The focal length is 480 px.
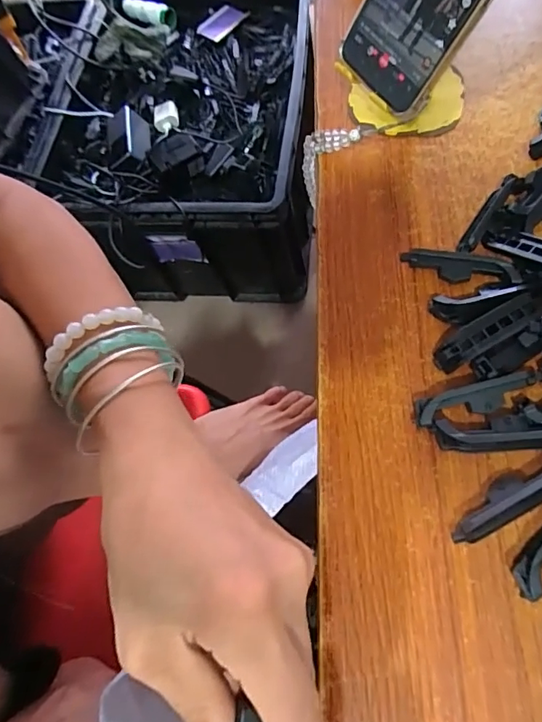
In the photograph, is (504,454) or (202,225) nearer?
(504,454)

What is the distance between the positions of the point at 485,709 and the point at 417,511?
3.37 inches

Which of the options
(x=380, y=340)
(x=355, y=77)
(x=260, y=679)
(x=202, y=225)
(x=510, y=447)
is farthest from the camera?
(x=202, y=225)

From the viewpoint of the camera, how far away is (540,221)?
0.960 ft

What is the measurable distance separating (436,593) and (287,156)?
659mm

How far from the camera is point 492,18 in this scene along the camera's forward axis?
0.383 metres

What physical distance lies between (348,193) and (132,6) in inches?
37.00

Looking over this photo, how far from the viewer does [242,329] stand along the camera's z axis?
0.946 metres

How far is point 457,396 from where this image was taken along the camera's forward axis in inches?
10.10

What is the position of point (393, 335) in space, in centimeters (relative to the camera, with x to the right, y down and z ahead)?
(8.0, -1.8, 29.2)

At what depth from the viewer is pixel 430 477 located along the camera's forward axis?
10.25 inches

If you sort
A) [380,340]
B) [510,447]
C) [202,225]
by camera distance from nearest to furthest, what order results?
1. [510,447]
2. [380,340]
3. [202,225]

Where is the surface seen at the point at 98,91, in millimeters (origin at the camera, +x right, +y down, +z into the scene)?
(-324, -533, 938)

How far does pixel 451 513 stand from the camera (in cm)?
25.1

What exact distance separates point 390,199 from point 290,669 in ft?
0.930

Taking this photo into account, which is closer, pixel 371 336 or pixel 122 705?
pixel 371 336

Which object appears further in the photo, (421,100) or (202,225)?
(202,225)

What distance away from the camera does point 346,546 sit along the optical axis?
0.843 feet

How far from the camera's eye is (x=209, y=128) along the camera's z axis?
2.834 ft

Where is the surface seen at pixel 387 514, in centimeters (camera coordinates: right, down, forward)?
(6.5, 7.9, 25.7)

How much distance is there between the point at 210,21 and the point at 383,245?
3.061 ft

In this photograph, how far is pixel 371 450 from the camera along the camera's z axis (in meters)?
0.272

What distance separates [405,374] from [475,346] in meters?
0.045
